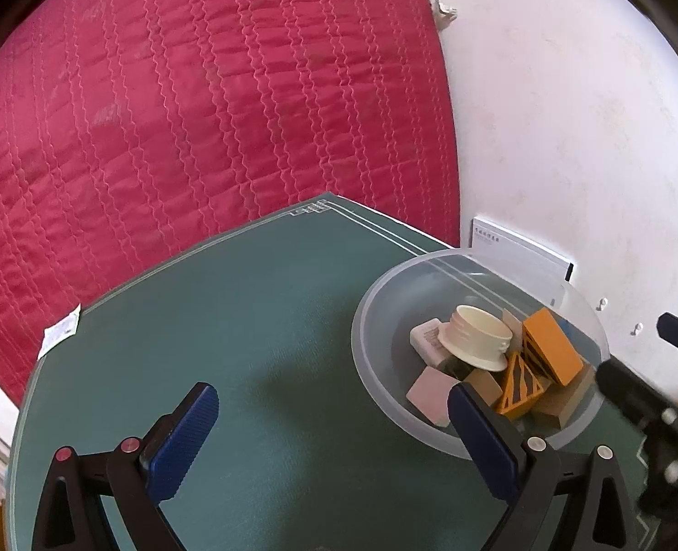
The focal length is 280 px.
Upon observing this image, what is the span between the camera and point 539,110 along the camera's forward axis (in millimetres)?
512

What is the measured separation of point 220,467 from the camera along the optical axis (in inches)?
6.36

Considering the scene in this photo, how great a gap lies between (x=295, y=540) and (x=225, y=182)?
61.7 centimetres

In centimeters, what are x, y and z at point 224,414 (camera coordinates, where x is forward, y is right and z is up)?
(20.4, -9.7, -11.5)

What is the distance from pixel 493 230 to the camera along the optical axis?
845 mm

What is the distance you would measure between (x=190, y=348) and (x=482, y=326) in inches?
11.54

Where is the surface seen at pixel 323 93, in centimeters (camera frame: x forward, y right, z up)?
(56.9, -3.5, 43.4)

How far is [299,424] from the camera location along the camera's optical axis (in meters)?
0.189

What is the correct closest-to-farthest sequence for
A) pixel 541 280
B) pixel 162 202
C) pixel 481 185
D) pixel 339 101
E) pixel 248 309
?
pixel 541 280, pixel 248 309, pixel 162 202, pixel 339 101, pixel 481 185

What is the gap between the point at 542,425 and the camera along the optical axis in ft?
0.461

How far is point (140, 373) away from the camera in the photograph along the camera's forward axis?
25.8 cm

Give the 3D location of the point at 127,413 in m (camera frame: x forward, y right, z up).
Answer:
(0.209, -0.224, -0.139)

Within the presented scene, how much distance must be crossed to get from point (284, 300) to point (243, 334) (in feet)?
0.209

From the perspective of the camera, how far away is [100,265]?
1.518ft

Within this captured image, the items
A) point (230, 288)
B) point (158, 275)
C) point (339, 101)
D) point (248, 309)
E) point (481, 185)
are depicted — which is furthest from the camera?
point (481, 185)

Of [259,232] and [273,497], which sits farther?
[259,232]

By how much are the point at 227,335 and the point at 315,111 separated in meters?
0.540

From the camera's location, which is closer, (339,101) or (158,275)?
(158,275)

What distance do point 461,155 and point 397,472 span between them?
0.957 m

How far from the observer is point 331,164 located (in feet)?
2.154

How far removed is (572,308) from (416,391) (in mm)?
186

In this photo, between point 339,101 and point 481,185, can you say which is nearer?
point 339,101

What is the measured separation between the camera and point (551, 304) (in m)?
0.236
